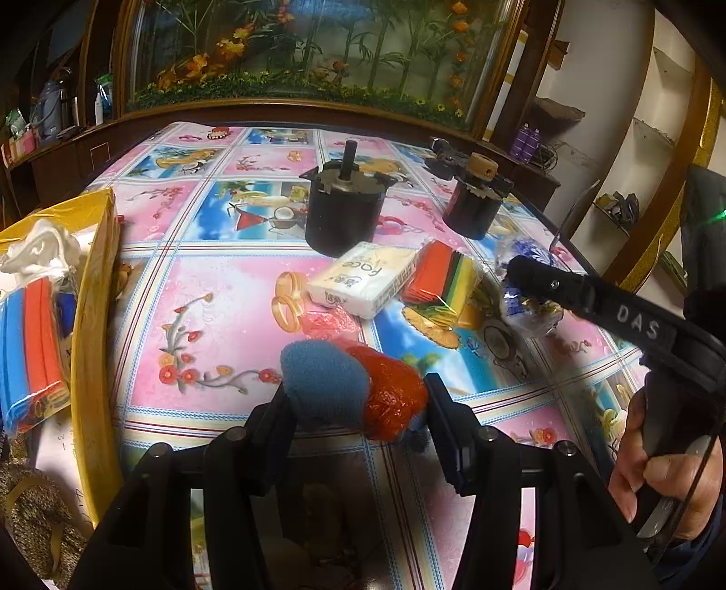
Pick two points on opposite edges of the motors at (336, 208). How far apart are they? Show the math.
Actual size: about 7.4 cm
Edge pixels: (305, 240), (369, 175)
Apparent size = sqrt((369 - 305)^2 + (240 - 175)^2) = 91 px
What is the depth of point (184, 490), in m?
0.058
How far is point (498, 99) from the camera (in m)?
1.143
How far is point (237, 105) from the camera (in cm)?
87.4
